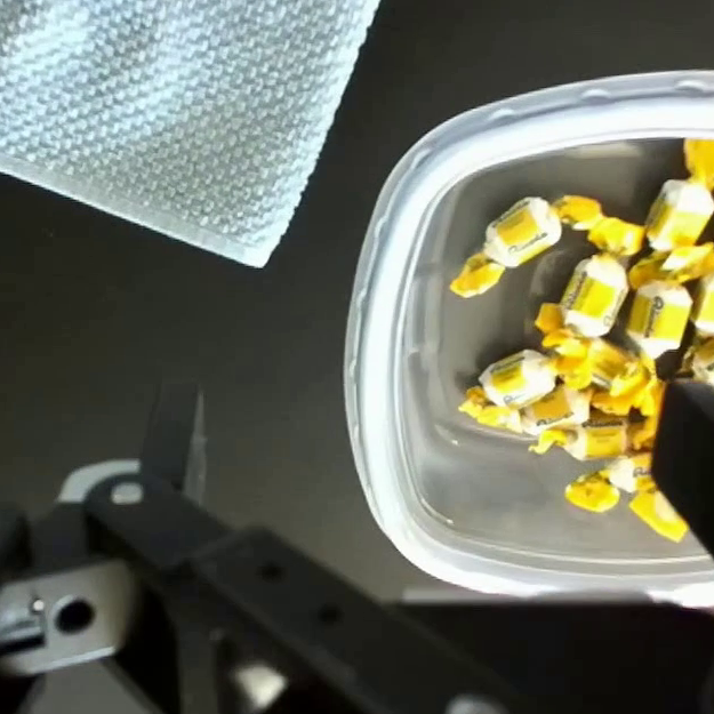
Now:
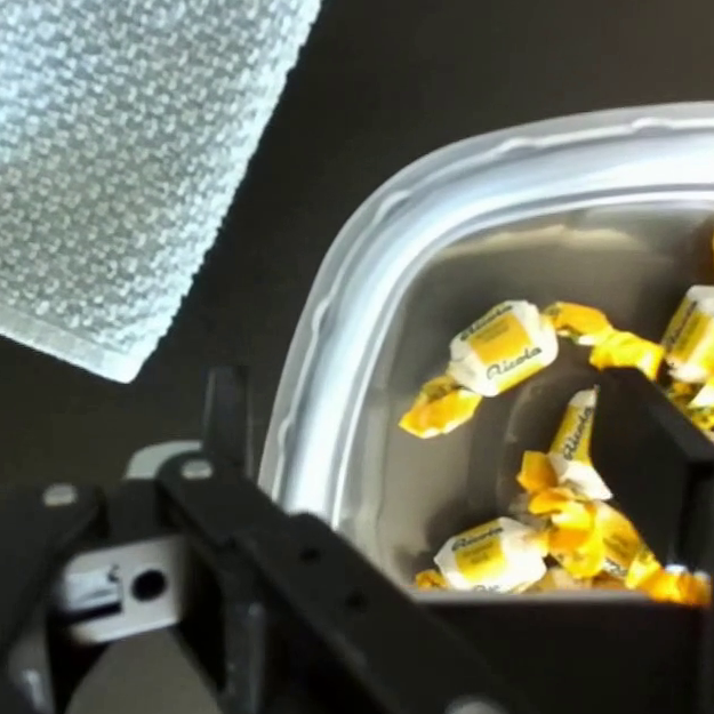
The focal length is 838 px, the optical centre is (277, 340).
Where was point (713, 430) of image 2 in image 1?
[682, 285]
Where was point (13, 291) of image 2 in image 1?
[184, 211]
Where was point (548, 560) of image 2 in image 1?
[557, 379]
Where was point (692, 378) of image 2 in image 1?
[664, 248]
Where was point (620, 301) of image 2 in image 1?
[622, 189]
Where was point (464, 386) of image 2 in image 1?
[493, 260]
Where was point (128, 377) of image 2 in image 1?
[261, 264]
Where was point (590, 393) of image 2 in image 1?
[589, 262]
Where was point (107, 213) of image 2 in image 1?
[242, 155]
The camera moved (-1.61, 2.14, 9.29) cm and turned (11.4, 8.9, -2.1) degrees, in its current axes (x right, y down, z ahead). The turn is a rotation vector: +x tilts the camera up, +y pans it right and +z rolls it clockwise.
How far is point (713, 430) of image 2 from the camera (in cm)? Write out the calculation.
Match in image 1: (682, 285)
Lens distortion: small
With the camera's turn undone = (682, 285) rotated by (-11.4, -8.9, 2.1) degrees = (532, 463)
Parallax in x = 532 - 713 = -181 px
Pixels from centre = 532 - 277 = 255 px
Depth = (focal length · move right - pixels from centre · move ahead) / parallax = (838 · (-1.61) - 255 · 9.29) / (-181) = (-1349.18 - 2368.95) / (-181) = -3718.13 / (-181) = 20.5 cm
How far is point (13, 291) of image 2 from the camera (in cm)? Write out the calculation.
Match in image 1: (184, 211)
Lens distortion: small
With the camera's turn undone = (184, 211) rotated by (-11.4, -8.9, 2.1) degrees = (52, 372)
Parallax in y = 372 - 291 = 81 px
Pixels from centre = 372 - 340 = 32 px
Depth = (focal length · move down - pixels from centre · move ahead) / parallax = (838 · 2.14 - 32 · 9.29) / 81 = (1793.32 - 297.28) / 81 = 1496.04 / 81 = 18.5 cm
